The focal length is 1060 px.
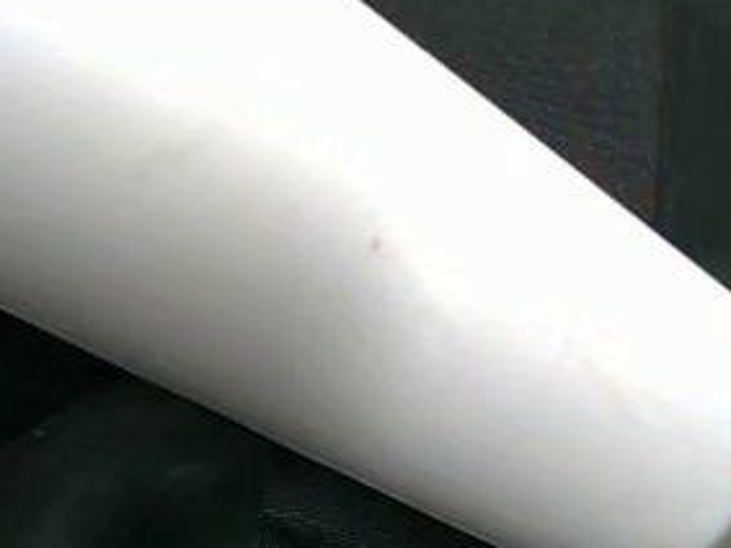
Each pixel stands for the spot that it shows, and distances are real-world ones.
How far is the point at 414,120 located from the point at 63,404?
0.036 meters

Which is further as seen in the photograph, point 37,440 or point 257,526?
point 257,526

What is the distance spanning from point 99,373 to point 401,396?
0.079ft

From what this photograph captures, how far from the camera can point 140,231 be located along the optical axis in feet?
0.253

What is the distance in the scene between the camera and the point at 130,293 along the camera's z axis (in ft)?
0.262

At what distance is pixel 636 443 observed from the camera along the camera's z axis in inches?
3.63

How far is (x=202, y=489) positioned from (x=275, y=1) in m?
0.038

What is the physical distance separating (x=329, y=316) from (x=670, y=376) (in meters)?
0.033

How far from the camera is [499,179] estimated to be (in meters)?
0.091

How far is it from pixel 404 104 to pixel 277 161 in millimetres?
14

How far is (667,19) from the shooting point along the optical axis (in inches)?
6.26

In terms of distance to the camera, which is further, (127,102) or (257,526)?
(257,526)

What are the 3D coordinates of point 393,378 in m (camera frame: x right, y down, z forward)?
(0.002, 0.009, 0.085)

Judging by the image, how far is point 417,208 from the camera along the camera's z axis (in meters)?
0.084

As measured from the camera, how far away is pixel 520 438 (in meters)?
0.090

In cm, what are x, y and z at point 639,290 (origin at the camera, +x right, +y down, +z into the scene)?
(2.5, 0.2, 9.5)

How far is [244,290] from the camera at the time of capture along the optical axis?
80 mm

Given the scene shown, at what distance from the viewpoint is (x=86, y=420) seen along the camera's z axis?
0.080 m

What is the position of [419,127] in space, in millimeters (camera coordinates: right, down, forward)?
(5, -12, 87)

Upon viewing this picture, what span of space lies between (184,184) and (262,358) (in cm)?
1.5
